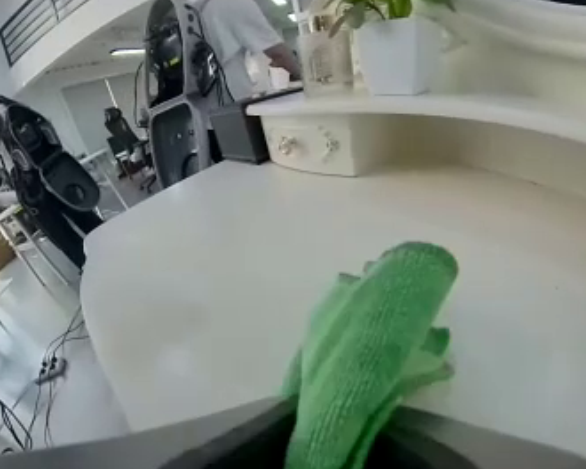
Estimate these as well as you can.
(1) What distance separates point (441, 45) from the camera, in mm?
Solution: Looks like 216 millimetres.
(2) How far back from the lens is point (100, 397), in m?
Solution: Depth: 0.96 metres.
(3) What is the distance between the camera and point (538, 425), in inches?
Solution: The depth is 3 inches.
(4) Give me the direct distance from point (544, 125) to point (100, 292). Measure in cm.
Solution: Just about 40 centimetres.
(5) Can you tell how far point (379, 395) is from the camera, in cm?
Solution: I'd estimate 6 centimetres.
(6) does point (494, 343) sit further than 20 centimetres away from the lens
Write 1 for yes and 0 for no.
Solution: 0
